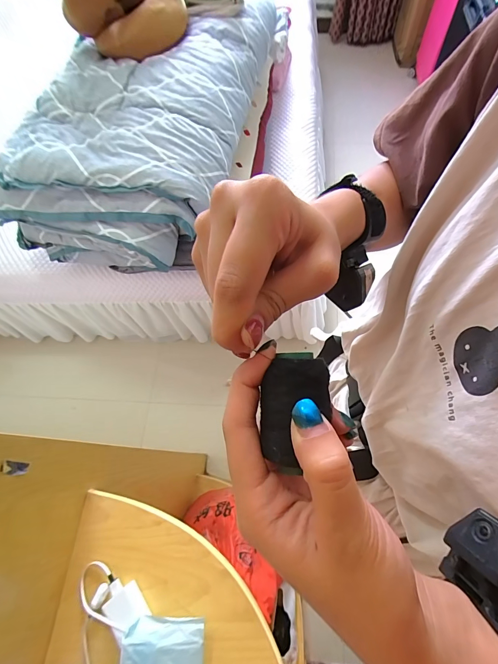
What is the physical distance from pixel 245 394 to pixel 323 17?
8.088ft

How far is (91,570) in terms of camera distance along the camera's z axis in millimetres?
508

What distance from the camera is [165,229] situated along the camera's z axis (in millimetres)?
835

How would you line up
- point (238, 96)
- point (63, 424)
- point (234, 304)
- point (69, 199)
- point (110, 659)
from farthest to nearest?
point (63, 424)
point (238, 96)
point (69, 199)
point (110, 659)
point (234, 304)

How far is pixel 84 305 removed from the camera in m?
1.215

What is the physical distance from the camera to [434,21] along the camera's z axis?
1.433 m

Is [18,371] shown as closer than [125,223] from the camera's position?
No

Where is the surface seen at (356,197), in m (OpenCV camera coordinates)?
(0.083, -0.102, 0.234)

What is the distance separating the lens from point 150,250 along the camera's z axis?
0.831m

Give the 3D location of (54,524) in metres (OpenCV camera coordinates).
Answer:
(-0.277, 0.279, 0.504)

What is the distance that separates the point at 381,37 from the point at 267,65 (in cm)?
137.5

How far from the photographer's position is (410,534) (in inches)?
10.79

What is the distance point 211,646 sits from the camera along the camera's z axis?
45.8 cm

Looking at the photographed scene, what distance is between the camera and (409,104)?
26.3 centimetres

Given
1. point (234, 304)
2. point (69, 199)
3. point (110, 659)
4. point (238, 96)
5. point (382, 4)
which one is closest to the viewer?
point (234, 304)

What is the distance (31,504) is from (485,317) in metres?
0.552

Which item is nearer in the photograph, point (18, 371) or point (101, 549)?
point (101, 549)

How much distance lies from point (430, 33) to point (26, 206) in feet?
6.378

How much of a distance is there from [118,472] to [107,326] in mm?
793

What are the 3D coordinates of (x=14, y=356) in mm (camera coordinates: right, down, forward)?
(-950, 97, 1432)

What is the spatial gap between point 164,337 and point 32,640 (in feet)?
3.385

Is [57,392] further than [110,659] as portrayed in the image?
Yes

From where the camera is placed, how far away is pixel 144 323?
51.27 inches
